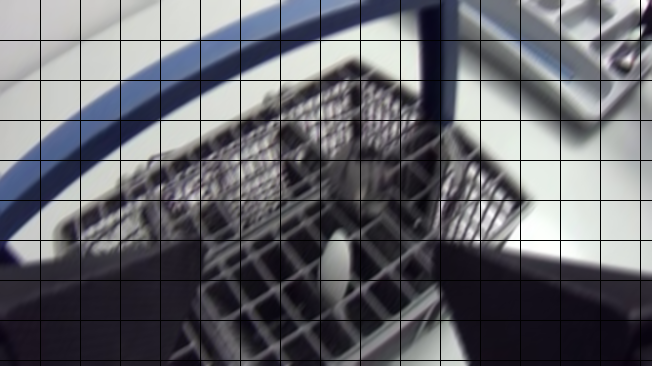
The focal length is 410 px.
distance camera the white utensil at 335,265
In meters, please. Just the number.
0.150

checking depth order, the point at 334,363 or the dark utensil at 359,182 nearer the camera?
point at 334,363

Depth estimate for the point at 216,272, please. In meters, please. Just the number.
0.180

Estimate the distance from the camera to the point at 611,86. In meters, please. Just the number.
0.348

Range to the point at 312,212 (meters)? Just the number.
0.198

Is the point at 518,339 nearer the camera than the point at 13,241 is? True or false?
True.

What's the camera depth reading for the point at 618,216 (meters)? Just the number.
0.294

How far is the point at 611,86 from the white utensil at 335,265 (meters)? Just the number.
0.378

